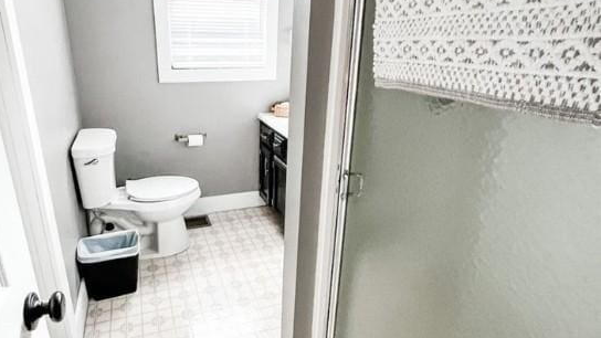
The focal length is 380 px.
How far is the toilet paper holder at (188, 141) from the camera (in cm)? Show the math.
Edges: (173, 139), (206, 138)
True size ≈ 23.8 cm
Size in pixels = √((206 − 173)² + (139 − 138)²) = 33 px
Distance from the camera = focal length × true size ÷ size in pixels = 380 × 23.8 ÷ 33 = 274.1 cm
